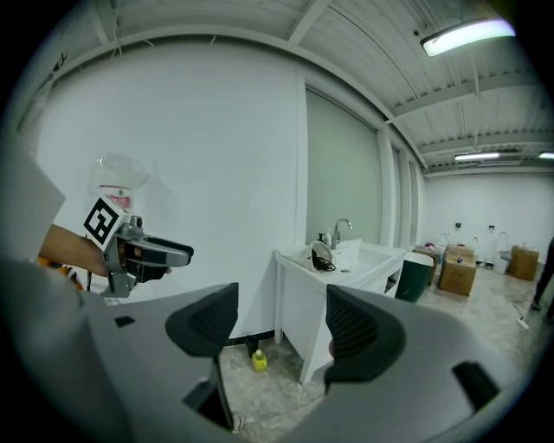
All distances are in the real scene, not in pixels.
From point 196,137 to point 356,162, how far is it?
175.0 centimetres

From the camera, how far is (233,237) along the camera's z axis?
2.617 ft

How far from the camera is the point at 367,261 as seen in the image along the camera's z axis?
1021 millimetres

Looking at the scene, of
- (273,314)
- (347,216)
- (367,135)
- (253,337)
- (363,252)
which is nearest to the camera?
(253,337)

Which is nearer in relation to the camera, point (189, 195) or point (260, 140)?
point (189, 195)

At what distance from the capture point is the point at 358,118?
1.526 metres

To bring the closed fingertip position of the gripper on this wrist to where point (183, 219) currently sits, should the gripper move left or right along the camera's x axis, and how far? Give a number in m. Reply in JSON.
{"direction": "left", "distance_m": 0.562}

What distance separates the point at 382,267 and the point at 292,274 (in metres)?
0.536

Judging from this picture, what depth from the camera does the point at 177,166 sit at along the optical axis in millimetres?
644

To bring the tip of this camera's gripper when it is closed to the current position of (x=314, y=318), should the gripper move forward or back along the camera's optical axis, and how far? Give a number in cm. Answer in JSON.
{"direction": "forward", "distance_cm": 40.0}

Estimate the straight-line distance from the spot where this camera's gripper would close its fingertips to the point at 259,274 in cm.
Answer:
84.6

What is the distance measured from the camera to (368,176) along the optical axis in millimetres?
1605

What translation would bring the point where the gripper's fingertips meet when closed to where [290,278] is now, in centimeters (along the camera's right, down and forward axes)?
(7.7, 29.6, 64.8)

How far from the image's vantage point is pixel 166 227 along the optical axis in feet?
2.096

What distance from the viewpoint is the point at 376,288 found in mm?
652

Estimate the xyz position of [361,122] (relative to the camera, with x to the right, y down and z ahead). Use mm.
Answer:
(1300, -1551, 1568)

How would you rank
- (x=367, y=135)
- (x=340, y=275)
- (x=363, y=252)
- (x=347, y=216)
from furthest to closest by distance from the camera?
(x=367, y=135) → (x=347, y=216) → (x=363, y=252) → (x=340, y=275)

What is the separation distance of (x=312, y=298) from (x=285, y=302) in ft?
1.181

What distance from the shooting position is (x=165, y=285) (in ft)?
2.086

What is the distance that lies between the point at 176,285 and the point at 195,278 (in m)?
0.147

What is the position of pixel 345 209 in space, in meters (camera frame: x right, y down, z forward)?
(0.767, -0.125, 1.400)

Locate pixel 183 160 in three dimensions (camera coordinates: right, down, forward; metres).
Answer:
(-0.584, -0.368, 0.652)

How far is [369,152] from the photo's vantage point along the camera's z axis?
162.7 centimetres

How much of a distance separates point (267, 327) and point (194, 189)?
1.189 m

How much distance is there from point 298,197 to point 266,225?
1.033 feet

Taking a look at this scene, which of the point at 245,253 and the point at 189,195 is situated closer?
the point at 189,195

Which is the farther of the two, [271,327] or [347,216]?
[347,216]
